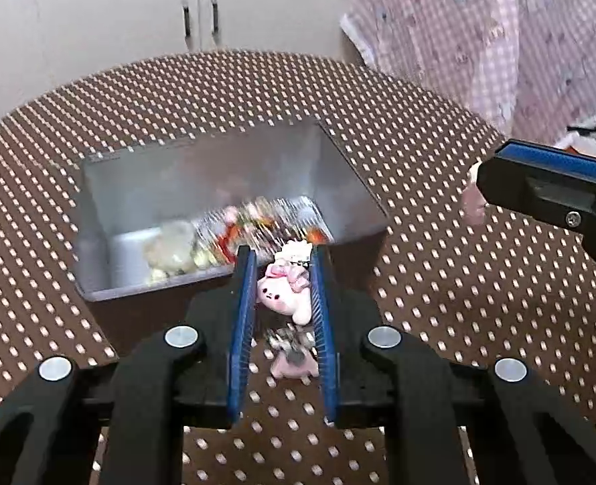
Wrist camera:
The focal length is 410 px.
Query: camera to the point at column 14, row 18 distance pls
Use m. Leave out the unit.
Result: 0.633
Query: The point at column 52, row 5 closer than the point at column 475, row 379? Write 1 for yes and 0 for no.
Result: 0
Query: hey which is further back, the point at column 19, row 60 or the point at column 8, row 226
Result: point at column 19, row 60
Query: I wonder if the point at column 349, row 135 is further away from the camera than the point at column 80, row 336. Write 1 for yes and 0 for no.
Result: 1
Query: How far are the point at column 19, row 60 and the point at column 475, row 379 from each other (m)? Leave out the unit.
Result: 0.998
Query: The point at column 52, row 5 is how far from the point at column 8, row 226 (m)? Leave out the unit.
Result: 0.705
